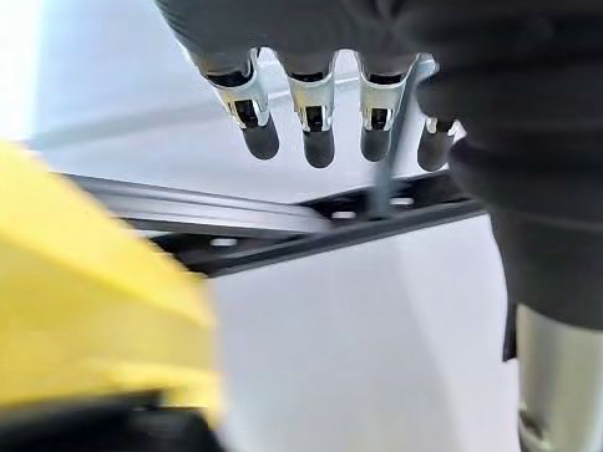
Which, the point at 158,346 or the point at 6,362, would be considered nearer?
the point at 6,362

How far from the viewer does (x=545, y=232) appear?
0.195ft

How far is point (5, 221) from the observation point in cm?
11.8

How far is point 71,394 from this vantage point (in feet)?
0.376

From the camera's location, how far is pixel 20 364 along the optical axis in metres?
0.110

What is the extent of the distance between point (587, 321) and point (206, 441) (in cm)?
11.5

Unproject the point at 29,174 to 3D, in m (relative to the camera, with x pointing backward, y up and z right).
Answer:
(-0.135, 0.016, -0.086)

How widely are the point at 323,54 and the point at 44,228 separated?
0.103m

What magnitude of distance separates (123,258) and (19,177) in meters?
0.051

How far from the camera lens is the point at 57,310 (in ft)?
0.427

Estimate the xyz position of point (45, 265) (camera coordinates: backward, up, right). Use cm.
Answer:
(-12.8, -1.3, -7.9)

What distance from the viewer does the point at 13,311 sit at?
0.116 meters

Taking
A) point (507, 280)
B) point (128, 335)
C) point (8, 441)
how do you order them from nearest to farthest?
point (507, 280)
point (8, 441)
point (128, 335)

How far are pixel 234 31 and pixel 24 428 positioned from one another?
10.9 cm

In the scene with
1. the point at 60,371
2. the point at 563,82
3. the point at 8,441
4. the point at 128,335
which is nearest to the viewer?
the point at 563,82

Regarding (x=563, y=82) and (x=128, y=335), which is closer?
(x=563, y=82)

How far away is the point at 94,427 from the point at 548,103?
0.419 feet

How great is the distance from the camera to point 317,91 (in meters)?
0.168

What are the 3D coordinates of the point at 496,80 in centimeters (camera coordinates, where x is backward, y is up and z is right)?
(-5.6, 2.1, 2.8)

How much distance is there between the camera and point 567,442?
3.12 inches

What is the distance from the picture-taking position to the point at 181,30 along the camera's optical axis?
105mm

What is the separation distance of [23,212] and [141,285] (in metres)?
0.059

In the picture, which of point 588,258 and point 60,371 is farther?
point 60,371
